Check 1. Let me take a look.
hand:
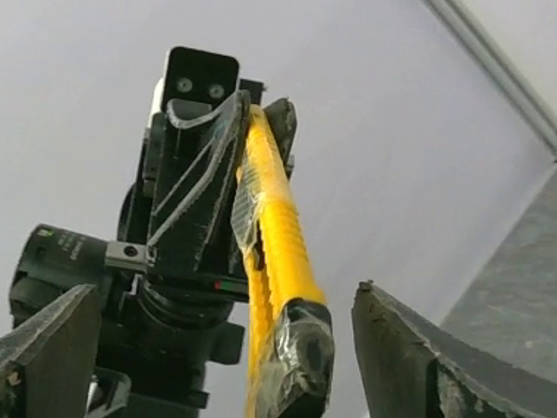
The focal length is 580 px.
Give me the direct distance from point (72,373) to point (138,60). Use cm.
65.4
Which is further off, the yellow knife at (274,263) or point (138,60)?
point (138,60)
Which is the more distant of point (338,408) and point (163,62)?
point (338,408)
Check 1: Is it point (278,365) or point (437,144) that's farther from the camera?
point (437,144)
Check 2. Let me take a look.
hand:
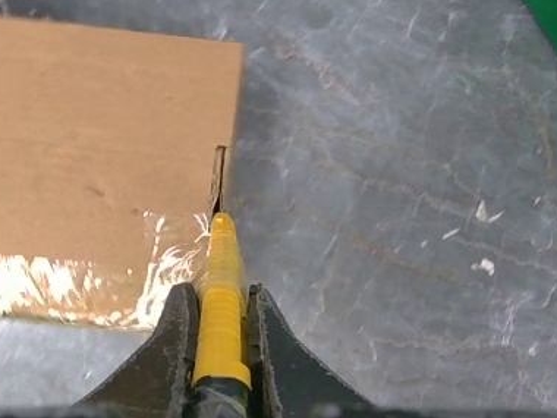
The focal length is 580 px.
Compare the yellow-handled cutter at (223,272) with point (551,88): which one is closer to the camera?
yellow-handled cutter at (223,272)
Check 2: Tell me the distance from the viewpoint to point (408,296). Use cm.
26.8
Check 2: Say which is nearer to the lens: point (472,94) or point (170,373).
point (170,373)
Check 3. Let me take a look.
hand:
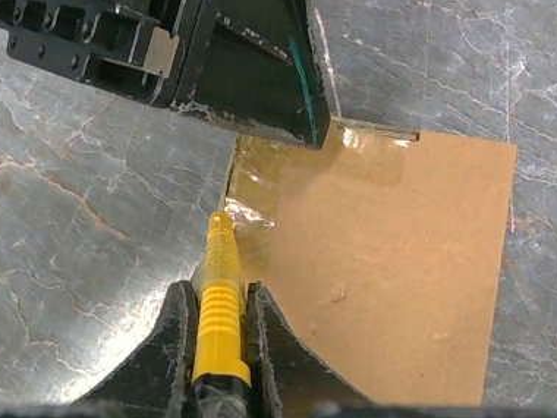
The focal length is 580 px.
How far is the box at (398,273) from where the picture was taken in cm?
20.8
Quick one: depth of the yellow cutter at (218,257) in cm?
14.6
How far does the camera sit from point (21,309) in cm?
27.3
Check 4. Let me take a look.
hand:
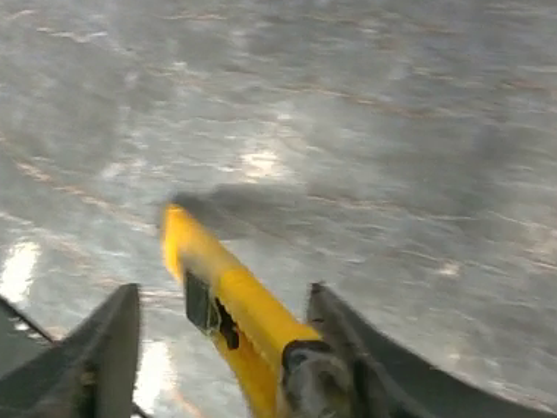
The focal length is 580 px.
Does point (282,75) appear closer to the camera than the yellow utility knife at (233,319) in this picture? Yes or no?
no
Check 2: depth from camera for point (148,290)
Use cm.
19.2
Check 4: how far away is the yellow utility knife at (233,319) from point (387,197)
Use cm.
7.9
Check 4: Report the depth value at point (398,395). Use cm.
8.1
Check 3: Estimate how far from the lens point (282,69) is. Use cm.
17.3
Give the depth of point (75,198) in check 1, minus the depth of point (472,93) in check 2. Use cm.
43.5
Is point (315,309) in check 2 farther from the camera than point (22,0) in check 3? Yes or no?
yes
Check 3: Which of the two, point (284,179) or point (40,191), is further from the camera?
point (40,191)
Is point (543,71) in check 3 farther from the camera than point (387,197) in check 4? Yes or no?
yes
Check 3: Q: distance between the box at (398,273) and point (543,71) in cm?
14.3
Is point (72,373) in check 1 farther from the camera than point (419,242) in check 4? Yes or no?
no
